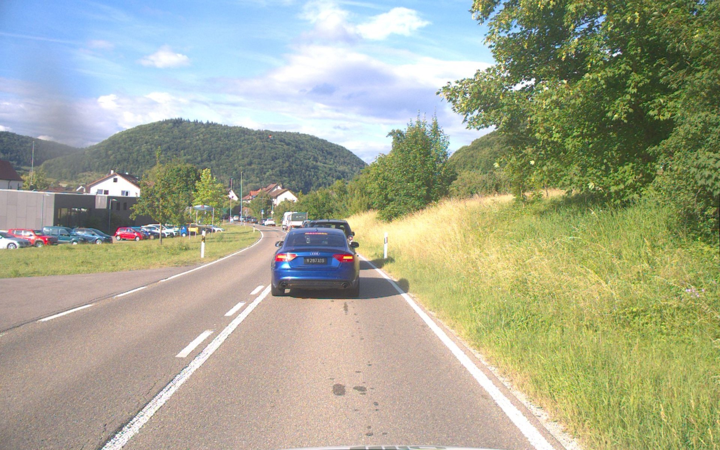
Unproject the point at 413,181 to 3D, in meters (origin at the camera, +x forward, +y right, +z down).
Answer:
(47.13, 3.73, -2.95)

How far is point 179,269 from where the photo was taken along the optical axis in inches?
772

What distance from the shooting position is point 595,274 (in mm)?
10529

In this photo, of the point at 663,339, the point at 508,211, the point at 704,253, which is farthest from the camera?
the point at 508,211

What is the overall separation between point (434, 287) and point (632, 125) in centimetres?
671

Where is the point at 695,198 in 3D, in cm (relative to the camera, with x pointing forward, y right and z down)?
(954, 520, -34)

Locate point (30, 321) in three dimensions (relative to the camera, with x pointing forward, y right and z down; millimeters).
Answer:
(8931, -4951, 1411)

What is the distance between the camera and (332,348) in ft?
24.1

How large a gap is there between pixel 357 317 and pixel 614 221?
22.8ft

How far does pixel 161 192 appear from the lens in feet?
154

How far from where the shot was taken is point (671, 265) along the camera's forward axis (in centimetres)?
886

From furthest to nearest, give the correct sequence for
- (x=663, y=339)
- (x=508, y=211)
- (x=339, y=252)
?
(x=508, y=211), (x=339, y=252), (x=663, y=339)

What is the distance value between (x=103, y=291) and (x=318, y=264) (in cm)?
500

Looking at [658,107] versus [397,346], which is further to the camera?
[658,107]

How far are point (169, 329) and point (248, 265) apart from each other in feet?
43.1

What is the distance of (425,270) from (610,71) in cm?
759

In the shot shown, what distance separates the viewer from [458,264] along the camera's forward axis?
1719 centimetres

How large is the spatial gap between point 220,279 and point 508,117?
27.7ft

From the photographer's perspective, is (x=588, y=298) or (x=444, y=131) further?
(x=444, y=131)

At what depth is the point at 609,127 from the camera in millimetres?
15058

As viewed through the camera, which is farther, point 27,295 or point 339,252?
point 27,295

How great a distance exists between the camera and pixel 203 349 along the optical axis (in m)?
7.26

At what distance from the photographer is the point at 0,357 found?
6.70 metres
